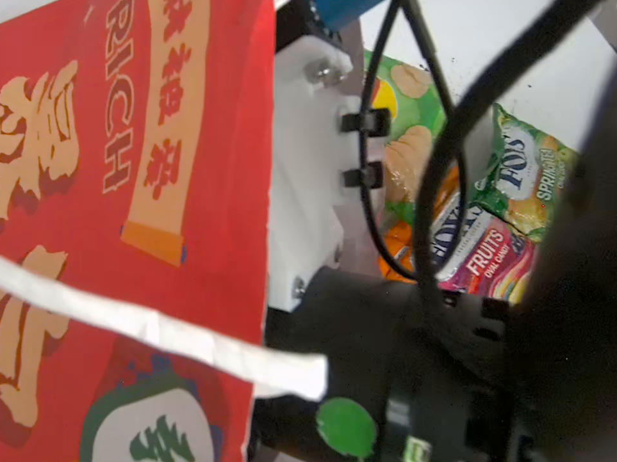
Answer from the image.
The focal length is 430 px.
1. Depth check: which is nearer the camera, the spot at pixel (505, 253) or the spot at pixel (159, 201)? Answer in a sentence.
In the depth comparison of the spot at pixel (505, 253) and the spot at pixel (159, 201), the closer one is the spot at pixel (159, 201).
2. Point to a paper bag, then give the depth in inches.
(3, 401), 4 inches
